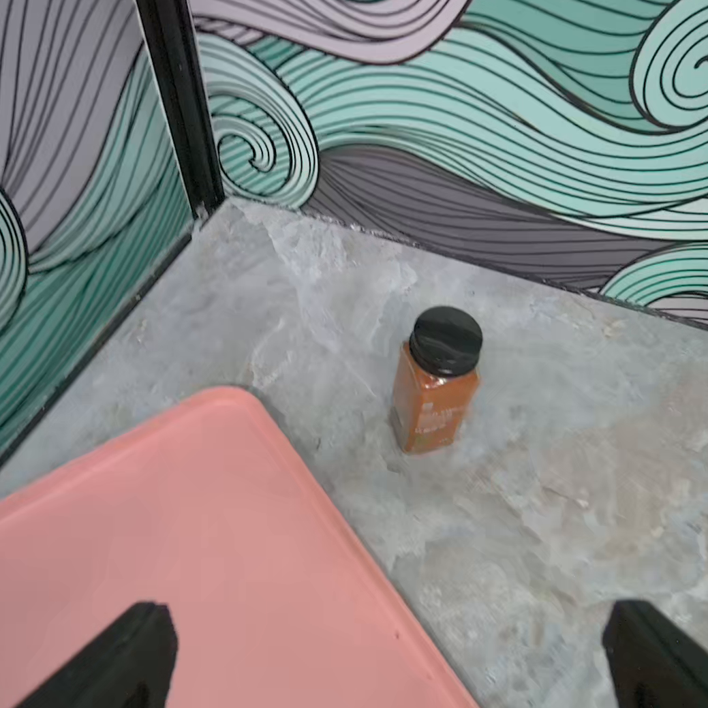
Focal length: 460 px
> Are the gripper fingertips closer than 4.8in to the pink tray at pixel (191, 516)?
no
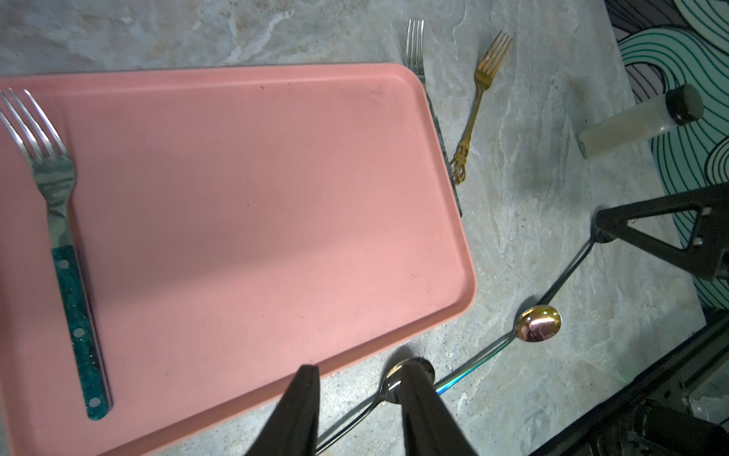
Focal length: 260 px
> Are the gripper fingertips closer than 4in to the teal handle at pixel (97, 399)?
no
